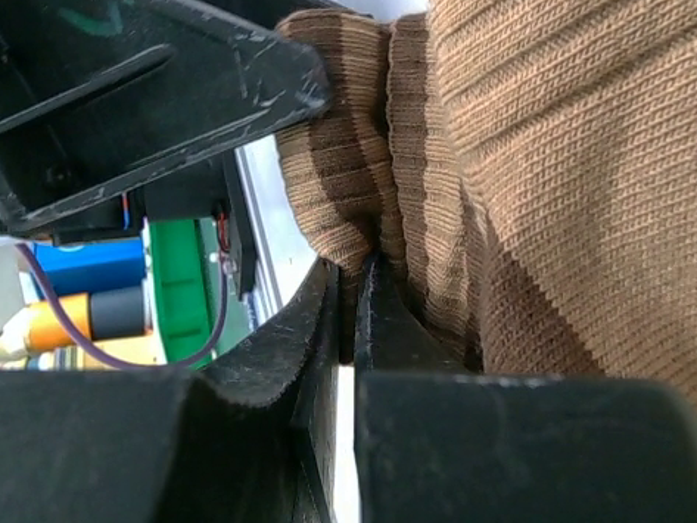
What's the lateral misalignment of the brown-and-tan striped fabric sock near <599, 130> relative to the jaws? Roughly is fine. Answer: Right by 33 mm
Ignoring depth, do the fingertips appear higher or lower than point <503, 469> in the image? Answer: Higher
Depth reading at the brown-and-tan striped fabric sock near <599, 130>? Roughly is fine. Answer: 71 mm
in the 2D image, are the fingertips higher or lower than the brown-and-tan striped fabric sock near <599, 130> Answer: Lower
